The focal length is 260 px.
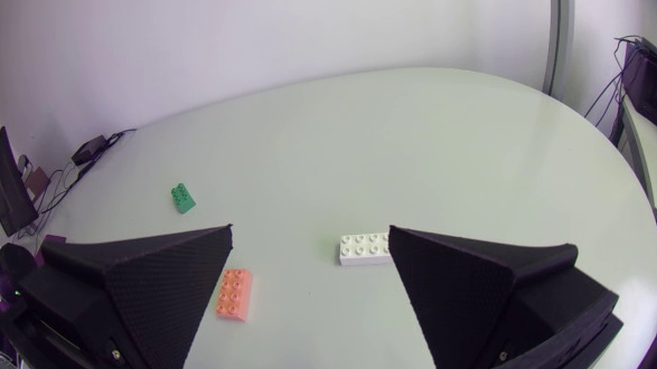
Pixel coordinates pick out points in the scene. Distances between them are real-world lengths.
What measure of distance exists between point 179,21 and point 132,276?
0.821 m

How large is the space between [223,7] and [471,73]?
0.718 meters

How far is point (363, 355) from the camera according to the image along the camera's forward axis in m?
0.211

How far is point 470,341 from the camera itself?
5.5cm

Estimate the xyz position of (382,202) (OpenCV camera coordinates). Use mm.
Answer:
(73, 26, 344)

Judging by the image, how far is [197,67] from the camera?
2.207 feet

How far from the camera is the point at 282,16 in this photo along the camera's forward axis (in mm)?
571

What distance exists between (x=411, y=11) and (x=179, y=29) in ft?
2.244

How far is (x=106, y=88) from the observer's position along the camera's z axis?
0.688 meters

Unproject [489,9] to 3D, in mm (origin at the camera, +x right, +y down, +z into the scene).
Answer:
(482, -492, 497)

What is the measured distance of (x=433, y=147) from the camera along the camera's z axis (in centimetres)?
40.0

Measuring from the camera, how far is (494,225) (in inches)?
10.84

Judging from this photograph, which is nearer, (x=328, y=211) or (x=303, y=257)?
(x=303, y=257)

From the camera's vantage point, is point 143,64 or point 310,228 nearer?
point 310,228

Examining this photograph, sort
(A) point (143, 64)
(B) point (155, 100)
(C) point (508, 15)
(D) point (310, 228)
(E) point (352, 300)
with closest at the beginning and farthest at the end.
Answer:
(E) point (352, 300)
(D) point (310, 228)
(C) point (508, 15)
(A) point (143, 64)
(B) point (155, 100)

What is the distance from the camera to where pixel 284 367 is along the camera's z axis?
0.212 metres

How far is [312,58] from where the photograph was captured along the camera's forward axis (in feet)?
2.176

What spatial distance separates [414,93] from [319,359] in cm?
54.4

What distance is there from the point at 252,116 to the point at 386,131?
0.348m

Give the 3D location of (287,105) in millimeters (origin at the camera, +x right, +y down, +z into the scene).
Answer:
(-103, -198, 615)

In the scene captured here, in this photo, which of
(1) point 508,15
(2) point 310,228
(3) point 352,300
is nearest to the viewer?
(3) point 352,300

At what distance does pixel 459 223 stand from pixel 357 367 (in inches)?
8.20

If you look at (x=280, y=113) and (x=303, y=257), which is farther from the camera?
(x=280, y=113)
